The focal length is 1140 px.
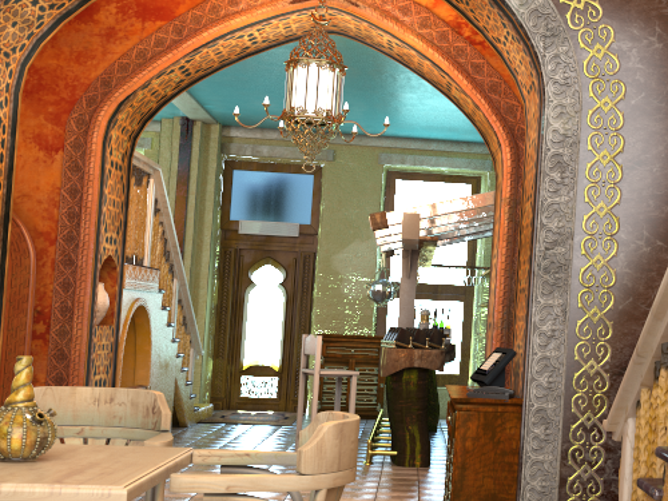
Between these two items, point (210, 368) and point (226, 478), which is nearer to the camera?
point (226, 478)

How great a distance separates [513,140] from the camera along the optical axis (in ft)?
34.4

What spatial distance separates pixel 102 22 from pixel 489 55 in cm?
344

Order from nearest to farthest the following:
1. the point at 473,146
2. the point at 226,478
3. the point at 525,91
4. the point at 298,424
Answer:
the point at 226,478 → the point at 525,91 → the point at 298,424 → the point at 473,146

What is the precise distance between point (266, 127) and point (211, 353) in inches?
142

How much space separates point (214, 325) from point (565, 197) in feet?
39.5

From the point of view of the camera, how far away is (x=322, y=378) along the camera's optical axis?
17.7m

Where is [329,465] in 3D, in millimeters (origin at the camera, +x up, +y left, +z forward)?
(-697, -1, 3750)

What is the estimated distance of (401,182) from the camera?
729 inches

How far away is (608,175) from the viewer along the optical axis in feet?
23.9

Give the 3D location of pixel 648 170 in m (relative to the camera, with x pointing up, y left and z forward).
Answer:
(0.53, -2.03, 7.26)

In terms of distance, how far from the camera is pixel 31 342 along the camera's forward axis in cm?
1072

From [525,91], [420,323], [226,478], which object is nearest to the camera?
[226,478]

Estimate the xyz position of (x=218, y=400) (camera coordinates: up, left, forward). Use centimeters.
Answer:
(-236, 171, 1857)

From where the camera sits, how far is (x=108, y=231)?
36.8 ft

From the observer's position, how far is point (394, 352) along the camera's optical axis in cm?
1173

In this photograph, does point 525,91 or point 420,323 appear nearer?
point 525,91

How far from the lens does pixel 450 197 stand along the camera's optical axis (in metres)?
18.4

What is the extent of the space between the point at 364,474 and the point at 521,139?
11.8 ft

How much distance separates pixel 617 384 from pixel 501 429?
0.81 meters

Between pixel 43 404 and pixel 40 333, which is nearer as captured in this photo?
pixel 43 404

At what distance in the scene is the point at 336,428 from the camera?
3.77 m

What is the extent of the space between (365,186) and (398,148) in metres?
0.79
